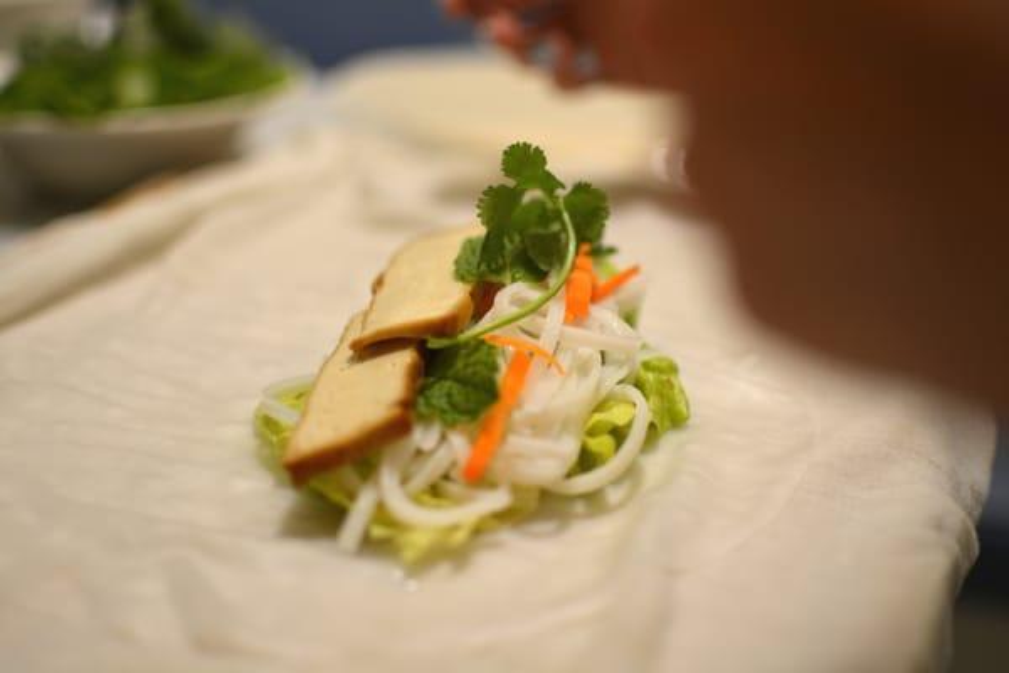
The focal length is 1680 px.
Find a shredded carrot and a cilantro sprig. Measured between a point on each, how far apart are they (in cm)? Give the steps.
Shredded carrot: at (496, 418), depth ≈ 40.2 cm
Cilantro sprig: at (528, 233), depth ≈ 45.9 cm
Difference across the image ≈ 4.8 cm
Depth difference = 45.9 − 40.2 = 5.7 cm
Straight-line distance = √(difference across the image² + depth difference²) = √(4.8² + 5.7²) = 7.5 cm
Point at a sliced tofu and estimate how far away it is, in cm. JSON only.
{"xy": [353, 404], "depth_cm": 39.9}
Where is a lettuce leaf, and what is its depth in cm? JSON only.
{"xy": [384, 520], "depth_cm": 39.1}
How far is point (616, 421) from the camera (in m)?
0.422
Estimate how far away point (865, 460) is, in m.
0.424
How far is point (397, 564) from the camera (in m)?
0.385
